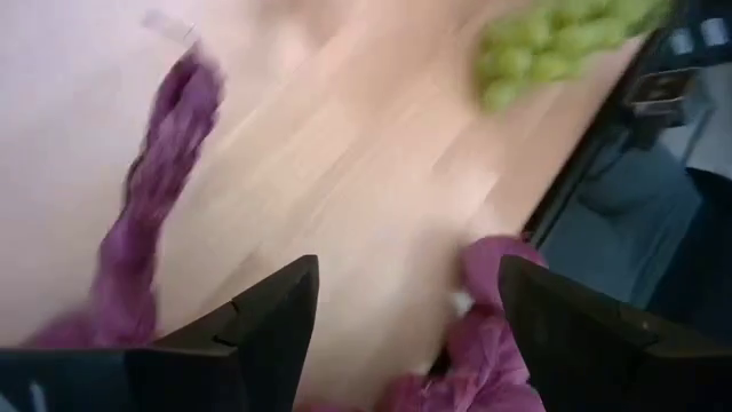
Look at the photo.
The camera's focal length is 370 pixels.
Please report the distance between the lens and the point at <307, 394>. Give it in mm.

The point at <307, 394> sits about 218 mm away.

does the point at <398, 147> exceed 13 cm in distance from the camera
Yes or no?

Yes.

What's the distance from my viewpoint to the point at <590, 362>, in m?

0.063 m.

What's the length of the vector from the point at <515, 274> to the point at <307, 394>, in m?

They're about 0.176 m apart.

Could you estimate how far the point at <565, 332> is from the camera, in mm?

Its depth is about 72 mm.

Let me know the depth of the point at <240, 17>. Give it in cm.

The depth is 17.3 cm.

